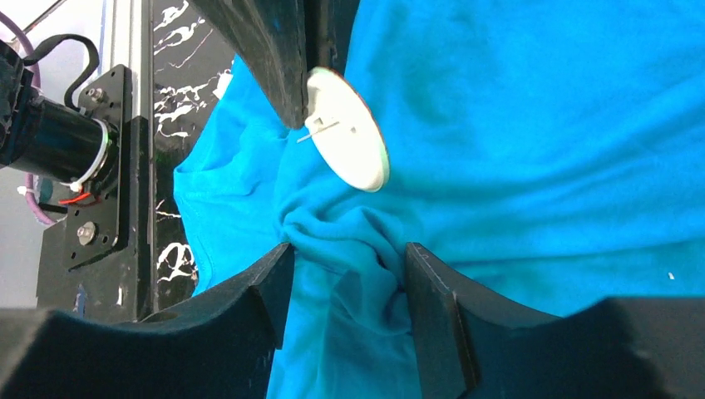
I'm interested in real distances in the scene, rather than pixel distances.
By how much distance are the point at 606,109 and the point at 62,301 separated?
402 millimetres

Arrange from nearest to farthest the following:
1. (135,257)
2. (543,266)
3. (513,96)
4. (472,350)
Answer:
(472,350) → (543,266) → (513,96) → (135,257)

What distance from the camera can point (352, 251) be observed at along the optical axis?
0.137 meters

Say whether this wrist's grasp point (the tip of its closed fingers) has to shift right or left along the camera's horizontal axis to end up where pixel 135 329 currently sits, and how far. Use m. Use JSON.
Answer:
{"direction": "left", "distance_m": 0.018}

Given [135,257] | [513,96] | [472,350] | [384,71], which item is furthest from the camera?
[135,257]

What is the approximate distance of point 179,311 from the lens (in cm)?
7.8

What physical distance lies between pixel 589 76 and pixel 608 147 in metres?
0.038

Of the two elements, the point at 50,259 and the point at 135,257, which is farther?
the point at 50,259

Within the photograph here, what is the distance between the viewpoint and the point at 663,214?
140 millimetres

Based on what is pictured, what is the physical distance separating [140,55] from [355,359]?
36.5cm

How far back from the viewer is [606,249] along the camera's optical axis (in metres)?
0.144

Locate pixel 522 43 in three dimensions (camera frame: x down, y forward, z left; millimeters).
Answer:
(-84, 188, -89)

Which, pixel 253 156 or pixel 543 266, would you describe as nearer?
pixel 543 266

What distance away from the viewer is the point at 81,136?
29.6 centimetres

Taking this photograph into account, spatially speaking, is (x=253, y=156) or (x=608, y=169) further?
(x=253, y=156)

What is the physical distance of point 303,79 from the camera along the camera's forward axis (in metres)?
0.107

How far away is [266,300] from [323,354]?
0.246 ft

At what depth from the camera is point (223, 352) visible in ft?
0.231

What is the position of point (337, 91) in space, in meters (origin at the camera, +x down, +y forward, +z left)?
(-0.031, 0.099, 0.004)

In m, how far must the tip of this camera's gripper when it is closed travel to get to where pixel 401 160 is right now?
0.068

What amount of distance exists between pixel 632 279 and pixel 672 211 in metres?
0.031

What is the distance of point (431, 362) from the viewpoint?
103 millimetres

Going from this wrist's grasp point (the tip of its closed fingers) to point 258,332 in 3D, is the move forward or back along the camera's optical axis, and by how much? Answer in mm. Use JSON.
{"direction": "back", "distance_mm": 53}

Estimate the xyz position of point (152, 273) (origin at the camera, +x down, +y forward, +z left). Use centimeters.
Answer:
(5.1, 26.4, 14.8)

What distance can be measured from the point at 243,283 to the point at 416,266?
0.185ft

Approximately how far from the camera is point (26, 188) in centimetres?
36.5

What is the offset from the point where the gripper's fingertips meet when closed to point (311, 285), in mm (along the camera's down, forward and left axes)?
(28, 49, 15)
